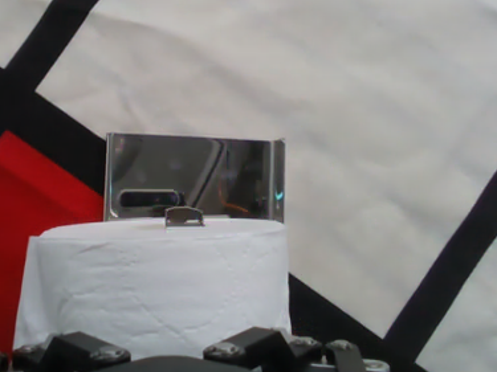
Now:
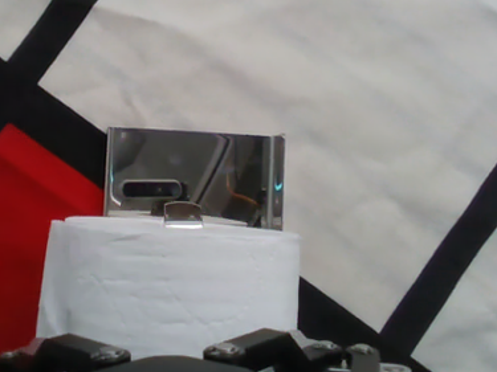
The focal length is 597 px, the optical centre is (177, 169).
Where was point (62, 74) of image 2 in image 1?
[60, 81]
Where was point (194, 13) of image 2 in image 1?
[192, 18]
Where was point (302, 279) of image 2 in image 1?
[303, 284]
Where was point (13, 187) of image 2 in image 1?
[11, 195]
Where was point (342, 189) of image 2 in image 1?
[343, 194]
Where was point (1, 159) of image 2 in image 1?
out of view
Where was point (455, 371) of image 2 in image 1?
out of view
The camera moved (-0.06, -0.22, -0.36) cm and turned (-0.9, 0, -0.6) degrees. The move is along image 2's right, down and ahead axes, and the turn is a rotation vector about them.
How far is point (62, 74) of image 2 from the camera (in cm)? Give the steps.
Same point in image 1: (60, 81)
Lens distortion: small
With the camera's turn undone = (60, 81) rotated by (0.9, 0, 0.6) degrees = (61, 70)
Disparity in y = 70 − 74 = -4 px, too small to triangulate
Estimated depth ≈ 37.3 cm
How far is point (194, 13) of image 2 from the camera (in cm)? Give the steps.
Same point in image 1: (192, 18)
Lens distortion: small
With the camera's turn undone = (192, 18) rotated by (0.9, 0, 0.6) degrees = (194, 8)
Disparity in y = 8 − 13 = -5 px, too small to triangulate
Estimated depth ≈ 37.5 cm
